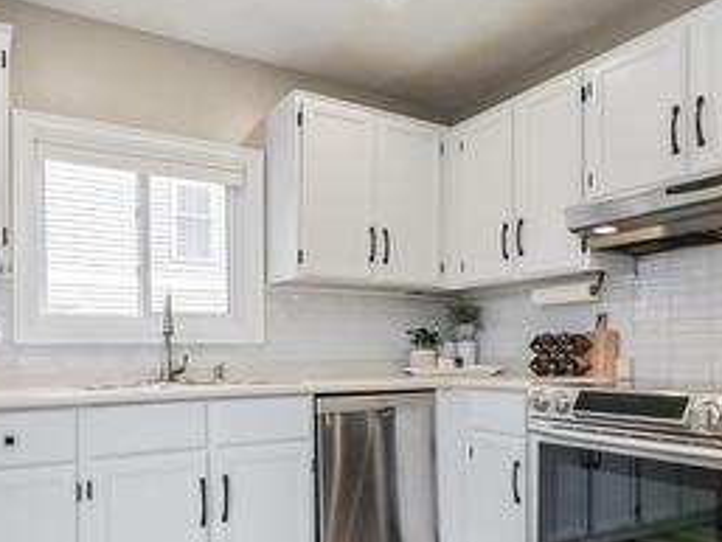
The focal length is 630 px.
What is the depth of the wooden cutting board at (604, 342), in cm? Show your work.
Opposite edges: (607, 313), (600, 381)
Real span ≈ 32.4 cm
Apparent span = √((607 − 600)² + (381 − 313)²) = 68 px
Distance = focal length × real span ÷ apparent span = 630 × 32.4 ÷ 68 = 300.2 cm
